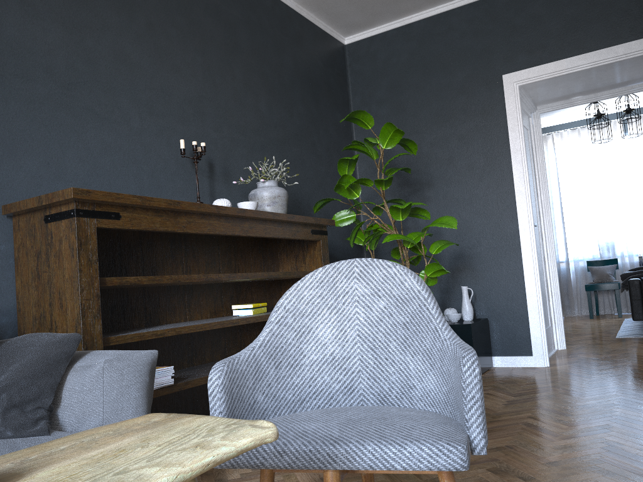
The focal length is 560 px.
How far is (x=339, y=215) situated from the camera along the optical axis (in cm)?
389

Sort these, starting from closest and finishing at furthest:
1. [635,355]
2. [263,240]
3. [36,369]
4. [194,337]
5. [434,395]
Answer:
[434,395], [36,369], [194,337], [263,240], [635,355]

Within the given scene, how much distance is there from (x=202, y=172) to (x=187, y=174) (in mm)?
130

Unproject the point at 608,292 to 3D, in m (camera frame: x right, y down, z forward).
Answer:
(4.13, 0.61, 8.02)

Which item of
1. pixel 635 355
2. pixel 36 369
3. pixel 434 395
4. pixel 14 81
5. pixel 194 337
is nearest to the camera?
pixel 434 395

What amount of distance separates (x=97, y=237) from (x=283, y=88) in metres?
2.10

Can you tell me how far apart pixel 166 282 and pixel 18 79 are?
1063 millimetres

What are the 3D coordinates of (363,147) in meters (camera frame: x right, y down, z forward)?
(0.29, -0.70, 3.80)

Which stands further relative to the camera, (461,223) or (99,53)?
(461,223)

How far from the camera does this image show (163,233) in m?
2.92

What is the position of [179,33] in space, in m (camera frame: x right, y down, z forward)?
(-0.83, -1.27, 3.26)

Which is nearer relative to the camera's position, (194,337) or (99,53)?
(99,53)

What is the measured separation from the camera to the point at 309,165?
436 cm

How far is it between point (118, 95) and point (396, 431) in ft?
7.62

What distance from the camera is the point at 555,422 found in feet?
8.72

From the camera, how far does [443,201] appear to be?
4.64 metres

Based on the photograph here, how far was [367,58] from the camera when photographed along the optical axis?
16.5 feet

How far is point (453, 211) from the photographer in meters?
4.60

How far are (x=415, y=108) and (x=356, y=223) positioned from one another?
135 centimetres

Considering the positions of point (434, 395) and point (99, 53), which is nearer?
point (434, 395)

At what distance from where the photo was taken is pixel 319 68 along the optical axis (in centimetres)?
468

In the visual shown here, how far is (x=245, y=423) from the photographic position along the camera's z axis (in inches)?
32.5

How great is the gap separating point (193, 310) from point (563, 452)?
192cm
